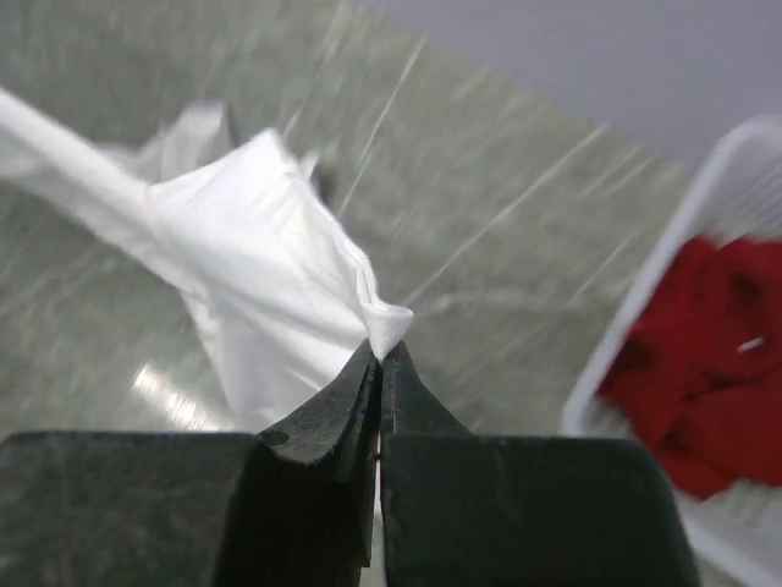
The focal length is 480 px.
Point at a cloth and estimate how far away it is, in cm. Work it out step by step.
Pixel: (693, 378)
Endpoints: (690, 241), (690, 492)
Apparent size = 492 - 241 = 251 px
True size ≈ 22.2 cm
Depth = focal length * true size / apparent size = 480 * 22.2 / 251 = 42.5 cm
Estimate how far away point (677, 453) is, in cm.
42.0
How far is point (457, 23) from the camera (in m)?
0.549
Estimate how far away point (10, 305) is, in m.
0.541
